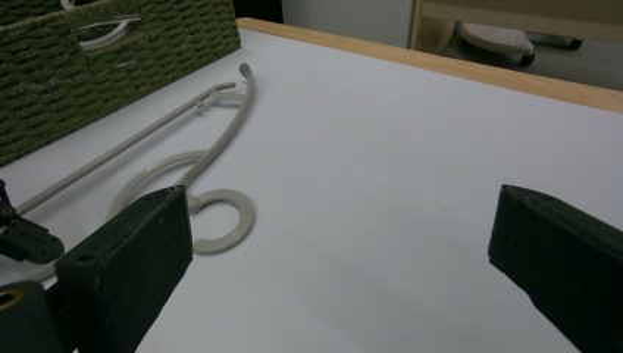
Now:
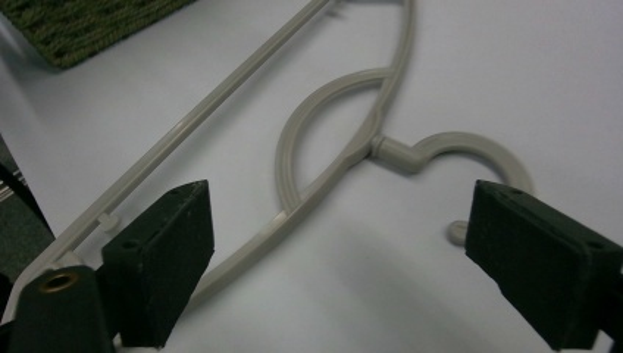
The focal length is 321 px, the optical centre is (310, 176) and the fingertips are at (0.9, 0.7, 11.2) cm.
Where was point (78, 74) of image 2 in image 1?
[3, 172]
